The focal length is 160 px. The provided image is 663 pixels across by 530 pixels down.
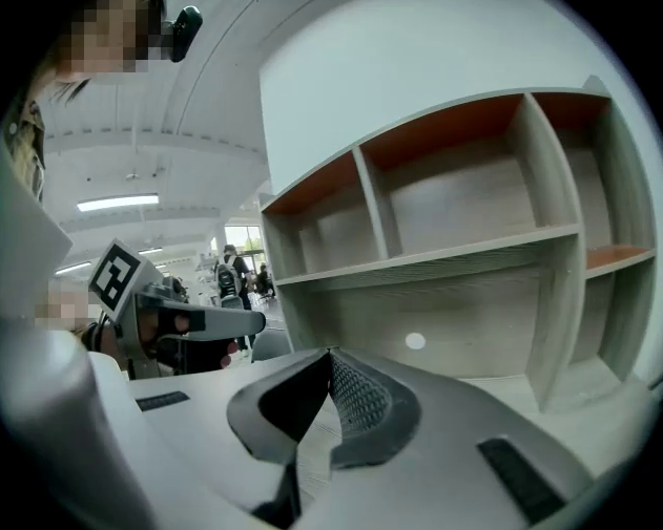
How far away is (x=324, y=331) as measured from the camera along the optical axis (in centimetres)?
53.4

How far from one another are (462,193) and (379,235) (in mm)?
222

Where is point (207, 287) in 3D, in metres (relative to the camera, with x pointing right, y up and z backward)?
(-2.869, -0.498, -3.112)

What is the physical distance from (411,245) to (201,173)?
2924 mm

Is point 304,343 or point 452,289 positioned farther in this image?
point 304,343

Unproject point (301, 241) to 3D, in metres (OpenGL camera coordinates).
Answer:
(-0.103, 0.078, -0.530)

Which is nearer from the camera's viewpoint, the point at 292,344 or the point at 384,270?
the point at 384,270

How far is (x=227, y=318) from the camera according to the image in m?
0.132

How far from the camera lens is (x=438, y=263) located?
0.962 ft

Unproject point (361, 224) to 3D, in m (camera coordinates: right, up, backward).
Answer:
(0.079, 0.107, -0.403)

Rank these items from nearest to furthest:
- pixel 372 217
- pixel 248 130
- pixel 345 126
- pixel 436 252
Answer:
pixel 436 252 < pixel 372 217 < pixel 345 126 < pixel 248 130

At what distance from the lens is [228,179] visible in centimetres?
222.5

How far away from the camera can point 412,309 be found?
357 mm

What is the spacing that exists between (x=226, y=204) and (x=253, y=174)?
115.2cm

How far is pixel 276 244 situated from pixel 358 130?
0.395m

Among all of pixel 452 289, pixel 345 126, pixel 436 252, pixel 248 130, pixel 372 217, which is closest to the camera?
pixel 436 252

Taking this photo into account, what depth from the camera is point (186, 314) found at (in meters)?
0.110

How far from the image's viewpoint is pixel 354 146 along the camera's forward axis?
243 mm

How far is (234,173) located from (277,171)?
2.341 metres

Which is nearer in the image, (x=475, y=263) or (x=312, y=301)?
(x=475, y=263)

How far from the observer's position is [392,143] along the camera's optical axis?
0.790 feet

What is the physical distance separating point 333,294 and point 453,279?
323 mm

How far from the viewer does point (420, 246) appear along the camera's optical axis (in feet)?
1.080
